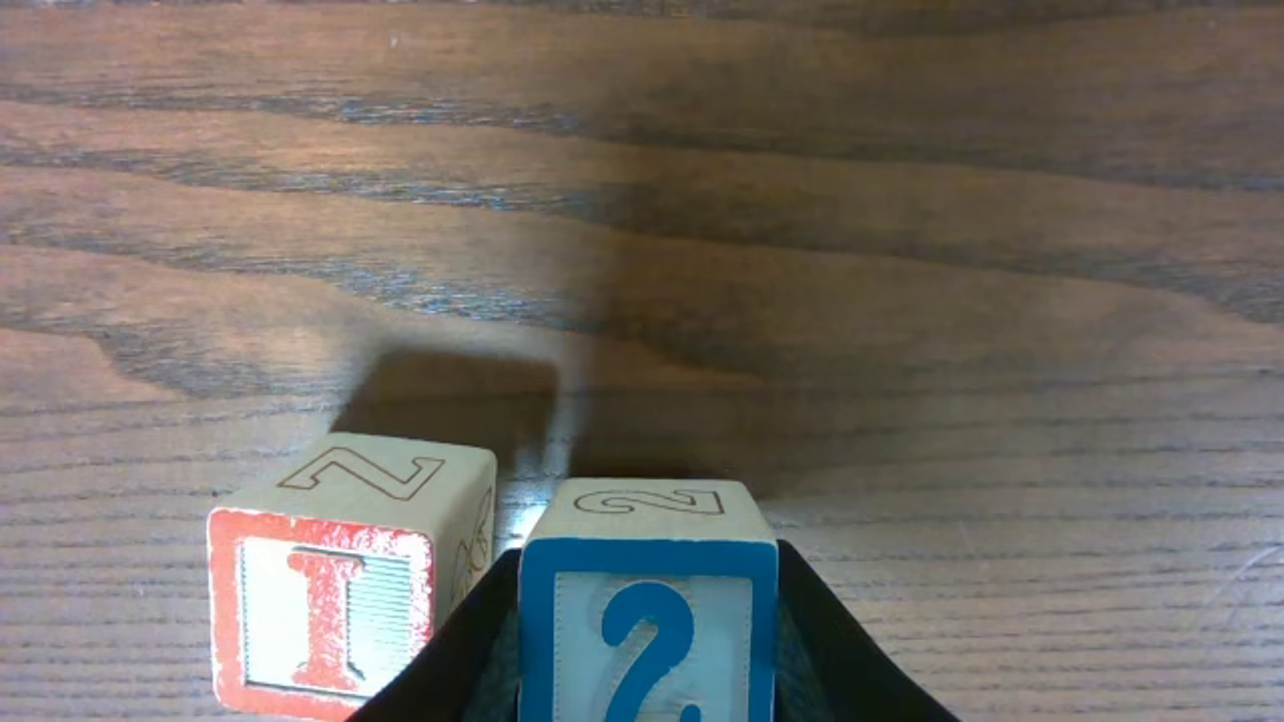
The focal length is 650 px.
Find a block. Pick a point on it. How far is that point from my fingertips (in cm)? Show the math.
Where the fingertips would meet: pixel (634, 597), depth ~ 9.5 cm
Block: pixel (649, 572), depth ~ 7.6 cm
Ahead = object depth - fingertip depth = 7.6 - 9.5 = -1.9 cm
Right of the fingertips ~ 0.2 cm
Down from the fingertips ~ -1.0 cm
Distance = sqrt(ahead**2 + right**2 + down**2) = sqrt((-1.9)**2 + 0.2**2 + (-1.0)**2) = 2.2 cm
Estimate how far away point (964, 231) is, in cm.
10.0
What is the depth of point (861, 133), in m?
0.098
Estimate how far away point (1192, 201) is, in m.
0.098
